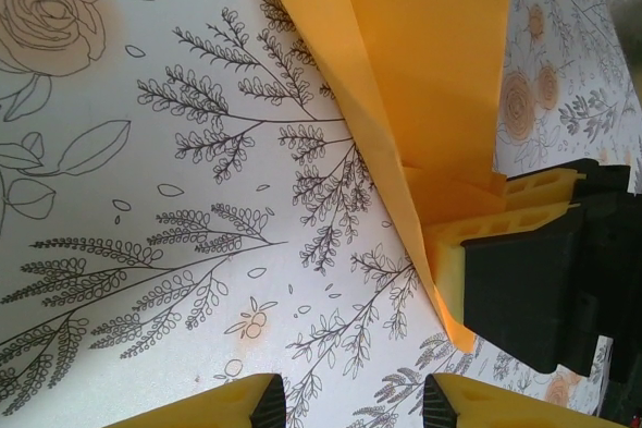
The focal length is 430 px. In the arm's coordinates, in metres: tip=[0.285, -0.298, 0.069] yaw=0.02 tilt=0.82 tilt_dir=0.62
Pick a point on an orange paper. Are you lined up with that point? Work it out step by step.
Orange paper: at (406, 49)
Where the gripper would land if lowered vertically: (240, 345)
Gap right in the picture ≈ 0.052 m
Gap up in the picture ≈ 0.099 m
Picture right, in the arm's axes = (cos(yaw), sin(yaw)) = (cos(0.02), sin(0.02)) = (1.000, 0.020)
Picture up, in the arm's axes = (-sin(yaw), cos(yaw)) = (-0.020, 1.000)
Move = gap right * picture right + gap up * picture up = 0.052 * (1.000, 0.020) + 0.099 * (-0.020, 1.000) = (0.050, 0.100) m
Target = tip + move = (0.285, -0.298) + (0.050, 0.100) = (0.335, -0.198) m
Length of the move = sqrt(0.050^2 + 0.100^2) = 0.112 m
Lined up (within 0.02 m)? 0.112 >= 0.02, so no
